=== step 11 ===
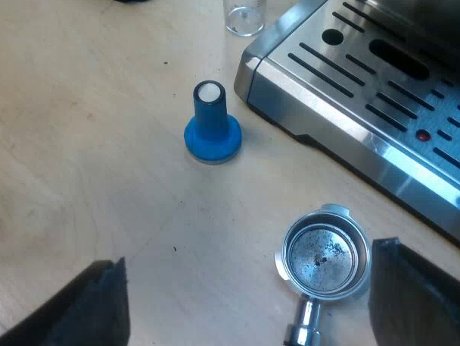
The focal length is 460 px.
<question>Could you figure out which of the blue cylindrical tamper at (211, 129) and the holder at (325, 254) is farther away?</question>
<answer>the blue cylindrical tamper</answer>
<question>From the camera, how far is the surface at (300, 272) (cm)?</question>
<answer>31.7 cm</answer>
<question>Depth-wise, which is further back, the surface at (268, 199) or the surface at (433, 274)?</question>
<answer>the surface at (268, 199)</answer>
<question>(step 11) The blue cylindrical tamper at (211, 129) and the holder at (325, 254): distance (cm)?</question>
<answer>13.8 cm</answer>
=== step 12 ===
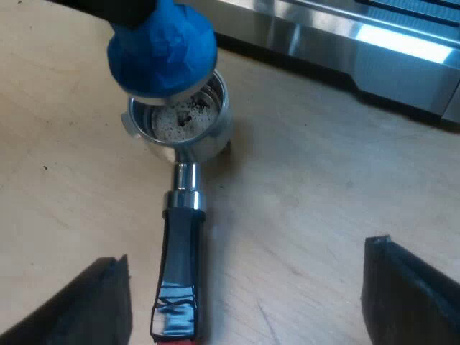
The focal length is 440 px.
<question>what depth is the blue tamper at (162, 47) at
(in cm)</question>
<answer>18.3 cm</answer>
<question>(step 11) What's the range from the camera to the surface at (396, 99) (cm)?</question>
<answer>36.9 cm</answer>
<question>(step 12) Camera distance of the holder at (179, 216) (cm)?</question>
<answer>25.2 cm</answer>
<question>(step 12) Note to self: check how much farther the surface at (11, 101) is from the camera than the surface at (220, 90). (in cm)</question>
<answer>9.5 cm</answer>
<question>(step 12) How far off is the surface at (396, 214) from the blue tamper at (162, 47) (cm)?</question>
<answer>17.8 cm</answer>
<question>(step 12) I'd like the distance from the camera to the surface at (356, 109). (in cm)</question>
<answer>31.7 cm</answer>
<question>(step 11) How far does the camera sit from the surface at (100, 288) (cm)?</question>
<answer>9.3 cm</answer>
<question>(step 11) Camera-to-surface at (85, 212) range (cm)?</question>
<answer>38.7 cm</answer>
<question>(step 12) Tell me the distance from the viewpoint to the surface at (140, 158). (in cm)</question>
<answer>31.6 cm</answer>
